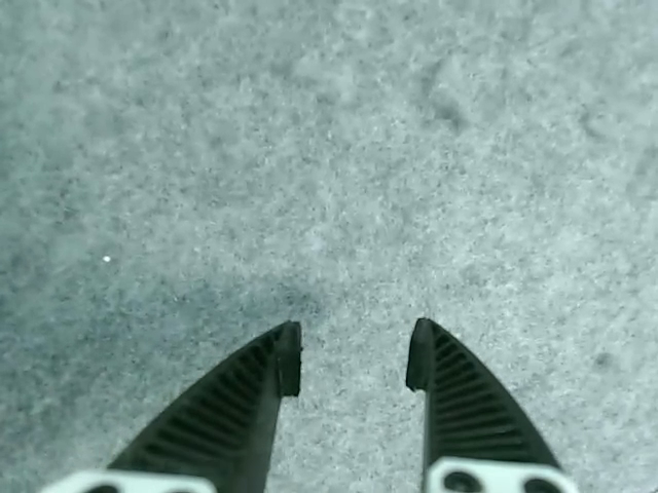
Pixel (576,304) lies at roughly 16.7 cm from the camera.
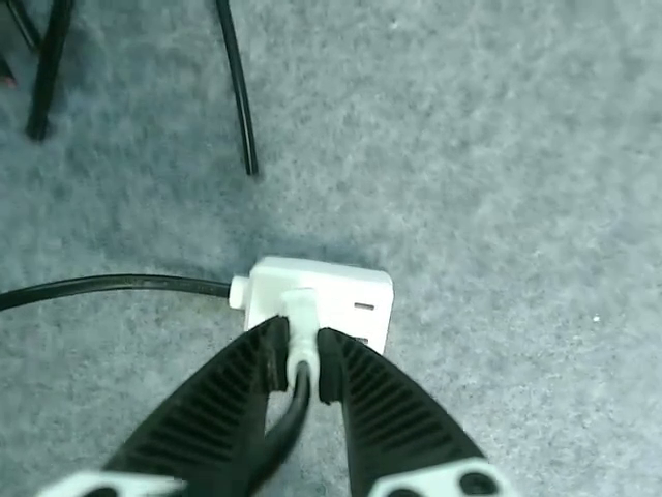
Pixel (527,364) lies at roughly 17.0 cm from the camera.
